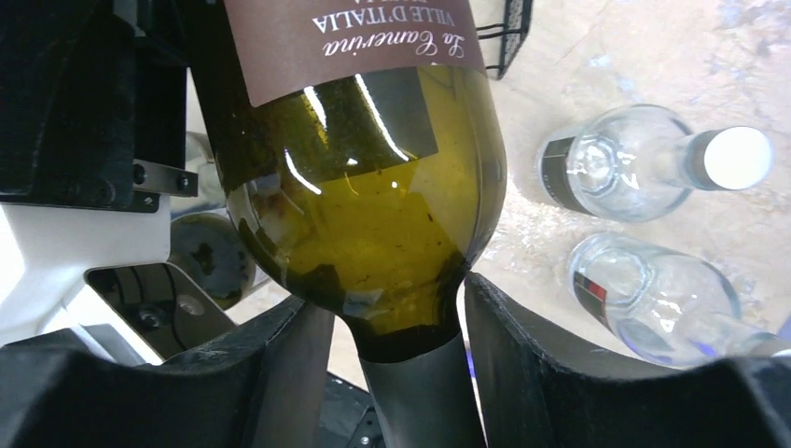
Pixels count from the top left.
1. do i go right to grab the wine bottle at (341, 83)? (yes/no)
No.
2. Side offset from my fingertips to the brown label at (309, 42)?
Roughly 1.8 cm left for the brown label at (309, 42).
